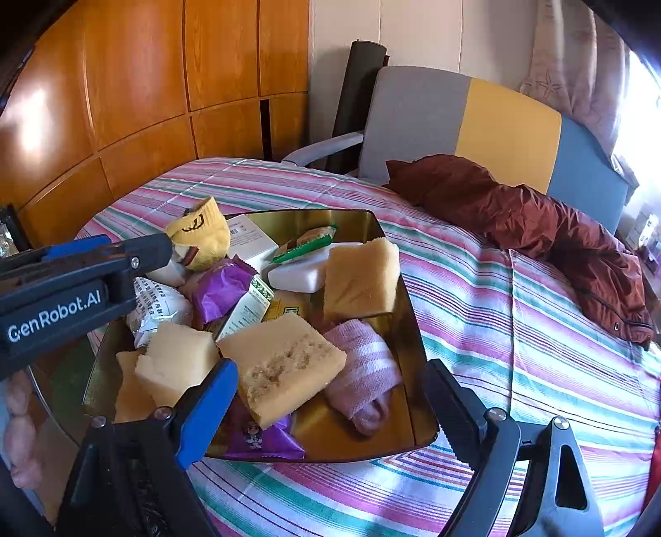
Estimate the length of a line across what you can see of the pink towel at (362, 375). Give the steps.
Real span ≈ 5.6 cm
Edges: (325, 395), (394, 359)
Span in the image = √((394 - 325)² + (395 - 359)²) = 78 px
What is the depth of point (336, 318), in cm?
20.8
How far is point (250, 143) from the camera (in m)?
1.015
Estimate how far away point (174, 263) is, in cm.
22.8
